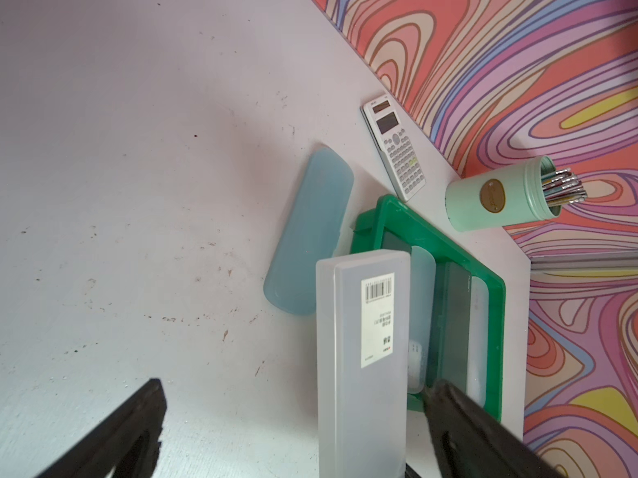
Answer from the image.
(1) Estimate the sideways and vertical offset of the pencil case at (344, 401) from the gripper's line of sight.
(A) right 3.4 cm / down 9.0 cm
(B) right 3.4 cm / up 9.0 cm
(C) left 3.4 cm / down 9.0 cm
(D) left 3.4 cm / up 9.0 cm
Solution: A
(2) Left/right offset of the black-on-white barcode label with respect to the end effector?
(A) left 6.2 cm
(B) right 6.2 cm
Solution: B
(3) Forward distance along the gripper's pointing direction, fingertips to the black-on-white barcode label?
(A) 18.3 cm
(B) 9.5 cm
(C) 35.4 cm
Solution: B
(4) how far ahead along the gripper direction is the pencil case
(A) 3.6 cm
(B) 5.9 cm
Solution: B
